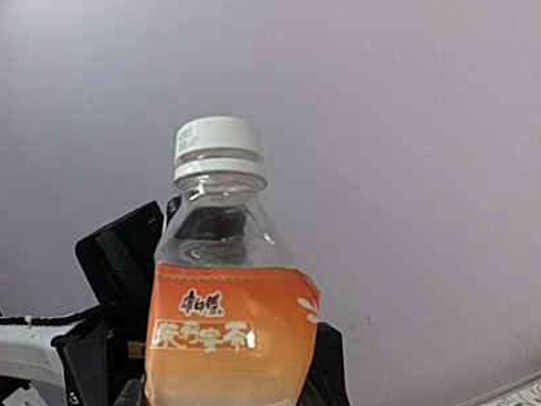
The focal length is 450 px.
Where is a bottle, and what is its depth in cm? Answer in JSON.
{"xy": [232, 321], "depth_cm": 8.8}
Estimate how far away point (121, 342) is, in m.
0.220
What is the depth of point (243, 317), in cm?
8.9
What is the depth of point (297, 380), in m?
0.085
